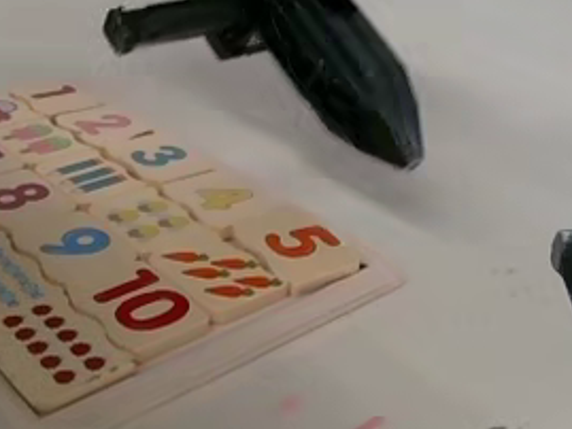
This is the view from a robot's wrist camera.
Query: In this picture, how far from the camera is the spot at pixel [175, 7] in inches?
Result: 10.5 in
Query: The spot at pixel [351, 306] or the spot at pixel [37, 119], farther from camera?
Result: the spot at pixel [37, 119]
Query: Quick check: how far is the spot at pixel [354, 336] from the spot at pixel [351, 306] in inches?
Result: 0.5 in
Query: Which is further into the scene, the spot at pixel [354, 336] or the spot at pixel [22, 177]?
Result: the spot at pixel [22, 177]
